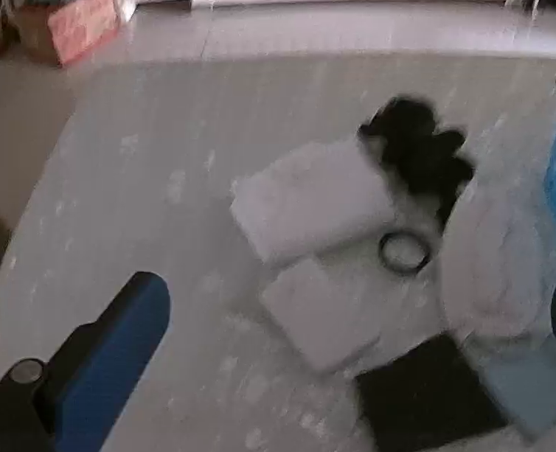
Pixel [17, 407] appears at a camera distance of 0.066 meters.
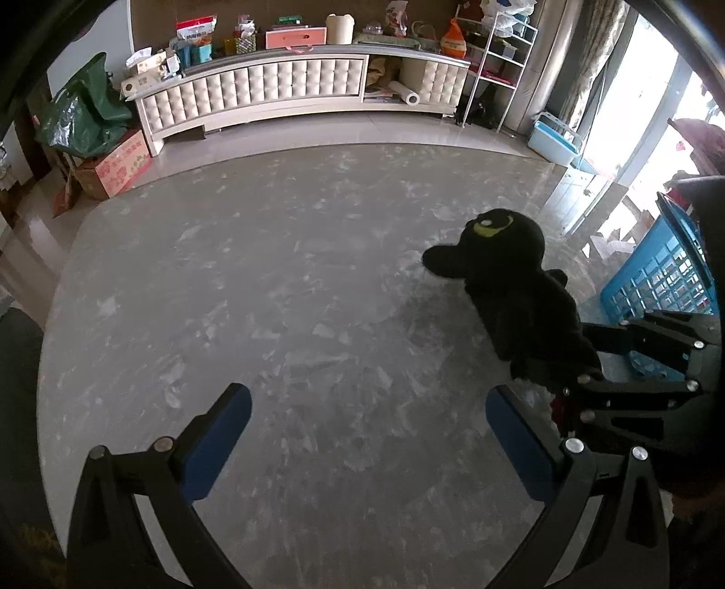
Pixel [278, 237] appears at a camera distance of 0.204 meters.
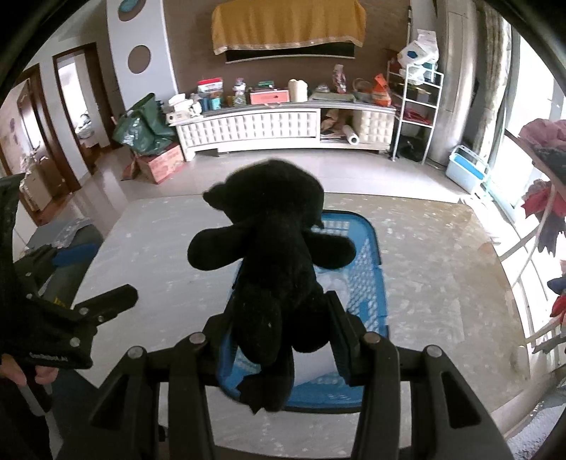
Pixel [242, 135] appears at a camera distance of 1.453 meters.
